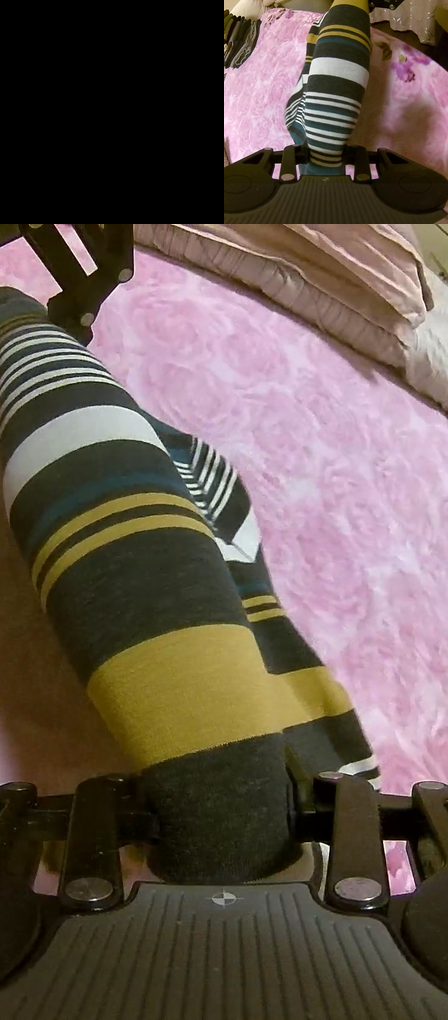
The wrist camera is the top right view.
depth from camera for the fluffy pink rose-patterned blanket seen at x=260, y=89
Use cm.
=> 43.2
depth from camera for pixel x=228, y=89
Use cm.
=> 58.6
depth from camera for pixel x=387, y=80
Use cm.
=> 25.8
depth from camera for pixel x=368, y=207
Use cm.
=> 4.3
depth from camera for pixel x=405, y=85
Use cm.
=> 24.2
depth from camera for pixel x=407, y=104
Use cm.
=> 23.3
